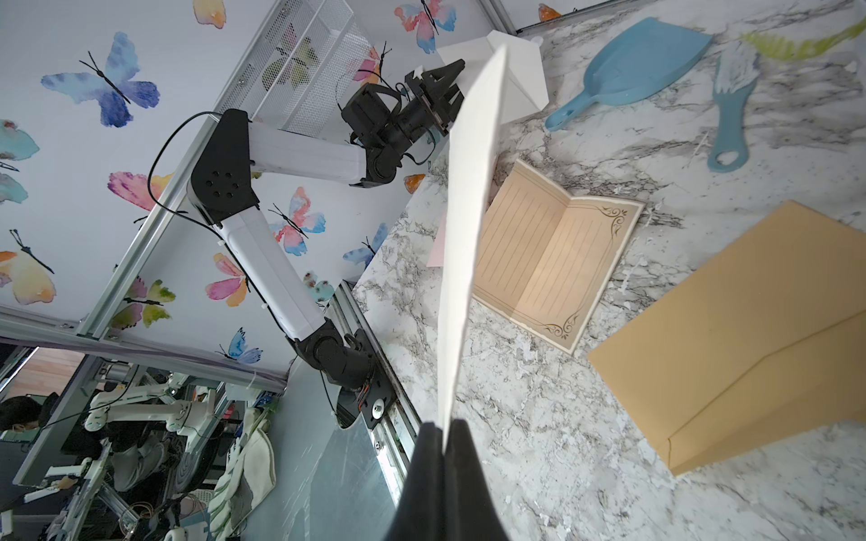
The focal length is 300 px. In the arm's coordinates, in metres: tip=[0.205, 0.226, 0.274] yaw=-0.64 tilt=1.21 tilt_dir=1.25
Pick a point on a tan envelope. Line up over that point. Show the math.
Tan envelope: pixel (750, 318)
Going straight down, the gripper lands at: (640, 484)
Error right in the image ≈ 0.122 m
Error up in the image ≈ 0.106 m
Image right, in the arm's axes = (cos(yaw), sin(yaw)) = (cos(-0.64), sin(-0.64)) = (0.802, -0.597)
Image up, in the arm's axes = (-sin(yaw), cos(yaw)) = (0.597, 0.802)
Move = error right × image right + error up × image up = 0.122 × (0.802, -0.597) + 0.106 × (0.597, 0.802) = (0.161, 0.012) m
Target = tip + move = (0.205, 0.226) + (0.161, 0.012) = (0.366, 0.238) m
Distance to move = √(0.161² + 0.012²) = 0.161 m
Lined up already (within 0.02 m)? 0.161 ≥ 0.02, so no
